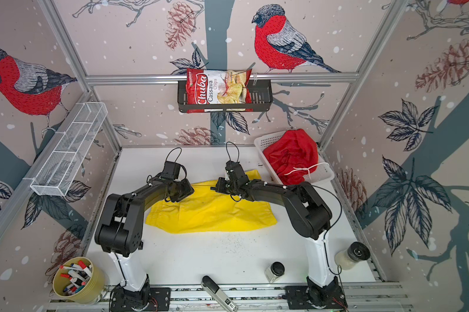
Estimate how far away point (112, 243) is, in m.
0.49
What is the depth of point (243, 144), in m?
1.29
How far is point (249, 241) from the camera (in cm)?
88.3
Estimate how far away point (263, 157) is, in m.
1.06
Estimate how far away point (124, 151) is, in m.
1.25
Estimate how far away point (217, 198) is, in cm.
96.7
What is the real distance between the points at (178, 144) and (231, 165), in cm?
53.7
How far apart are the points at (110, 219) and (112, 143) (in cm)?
82.8
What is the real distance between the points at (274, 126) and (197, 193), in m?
0.59
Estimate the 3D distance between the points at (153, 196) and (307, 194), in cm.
44.4
